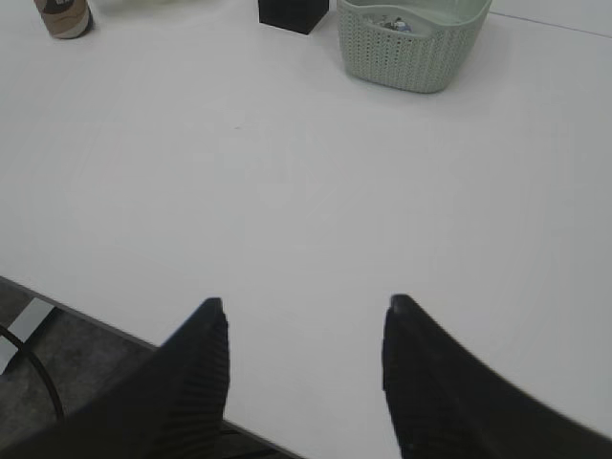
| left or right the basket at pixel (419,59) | right |
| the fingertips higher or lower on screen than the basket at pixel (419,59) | lower |
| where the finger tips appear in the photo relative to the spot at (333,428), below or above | above |
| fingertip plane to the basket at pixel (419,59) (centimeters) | 40.1 |
